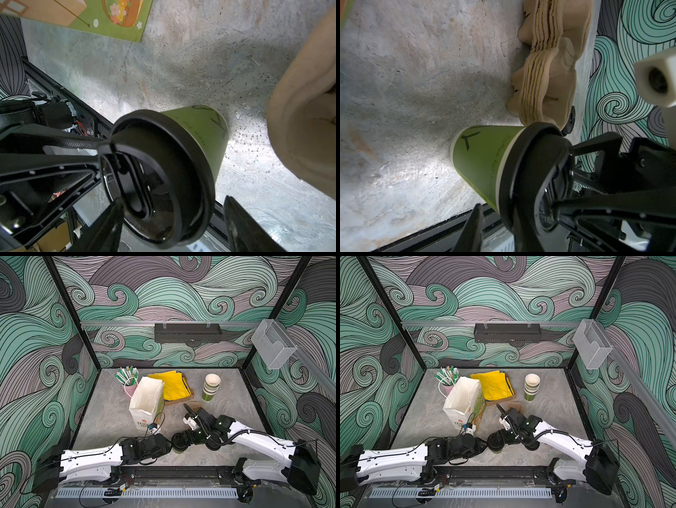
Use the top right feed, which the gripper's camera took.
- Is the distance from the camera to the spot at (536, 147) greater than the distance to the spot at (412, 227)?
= nope
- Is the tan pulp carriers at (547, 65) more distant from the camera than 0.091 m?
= yep
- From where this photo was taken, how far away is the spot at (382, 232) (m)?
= 0.124
